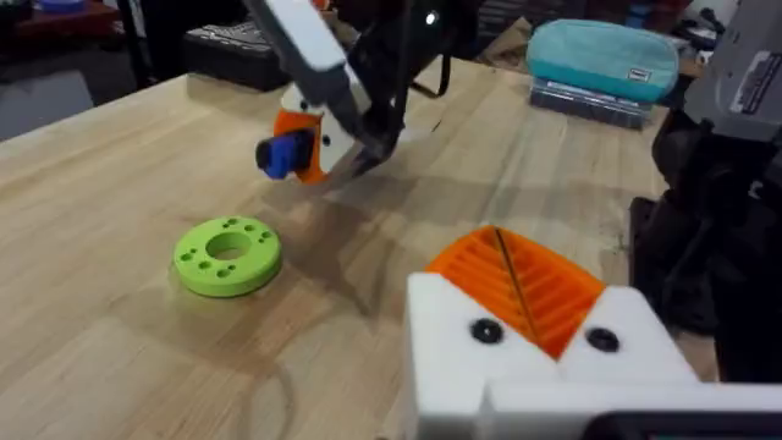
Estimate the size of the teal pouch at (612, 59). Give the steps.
True span ~ 24.2 cm
Edge pixels: (530, 41), (677, 73)
Apparent span = sqrt((677 - 530)**2 + (73 - 41)**2) = 150 px
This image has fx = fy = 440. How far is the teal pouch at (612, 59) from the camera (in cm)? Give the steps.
Distance = focal length * true span / apparent span = 440 * 24.2 / 150 = 71.0 cm
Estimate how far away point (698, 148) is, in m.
0.354
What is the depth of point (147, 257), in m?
0.397
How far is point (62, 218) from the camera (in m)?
0.428
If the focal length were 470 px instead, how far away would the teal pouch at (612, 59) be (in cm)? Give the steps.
Distance = focal length * true span / apparent span = 470 * 24.2 / 150 = 75.8 cm
